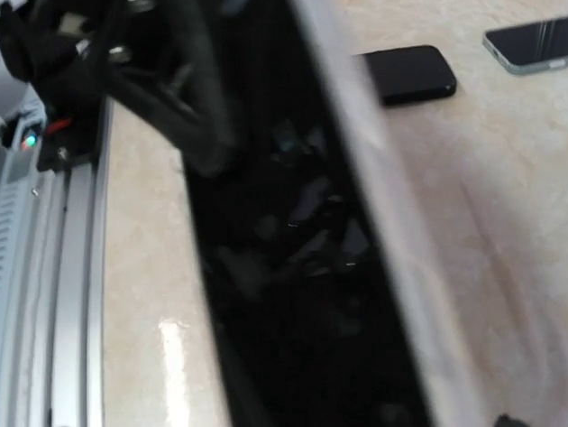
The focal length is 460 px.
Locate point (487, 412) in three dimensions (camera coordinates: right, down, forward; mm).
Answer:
(123, 120, 253)

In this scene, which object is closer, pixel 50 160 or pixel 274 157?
pixel 274 157

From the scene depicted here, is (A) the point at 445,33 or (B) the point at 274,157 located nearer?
(B) the point at 274,157

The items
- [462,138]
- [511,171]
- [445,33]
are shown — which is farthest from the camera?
[445,33]

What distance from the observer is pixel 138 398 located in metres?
0.288

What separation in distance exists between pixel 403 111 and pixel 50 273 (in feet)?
1.124

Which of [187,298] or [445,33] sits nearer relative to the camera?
[187,298]

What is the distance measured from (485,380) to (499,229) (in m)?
0.116

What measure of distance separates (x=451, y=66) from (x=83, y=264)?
1.298 feet

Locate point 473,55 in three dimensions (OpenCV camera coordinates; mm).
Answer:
(199, -165, 448)

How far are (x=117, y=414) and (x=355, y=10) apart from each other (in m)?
0.496

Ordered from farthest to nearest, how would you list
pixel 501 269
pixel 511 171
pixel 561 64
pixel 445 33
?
pixel 445 33 → pixel 561 64 → pixel 511 171 → pixel 501 269

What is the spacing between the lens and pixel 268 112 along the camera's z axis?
0.119 meters

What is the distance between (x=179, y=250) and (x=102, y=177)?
5.00 inches

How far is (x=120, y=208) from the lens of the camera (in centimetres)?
39.3

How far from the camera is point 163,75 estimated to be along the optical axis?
0.154 metres

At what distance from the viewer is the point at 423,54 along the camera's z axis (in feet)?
1.444

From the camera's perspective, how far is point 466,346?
27.9 cm

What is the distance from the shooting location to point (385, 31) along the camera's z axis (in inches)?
19.48

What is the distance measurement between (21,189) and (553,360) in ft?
1.579

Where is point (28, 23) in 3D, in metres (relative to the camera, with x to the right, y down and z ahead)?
(-0.232, -0.173, 0.367)

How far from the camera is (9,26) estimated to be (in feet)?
1.166

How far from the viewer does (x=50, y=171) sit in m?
0.431
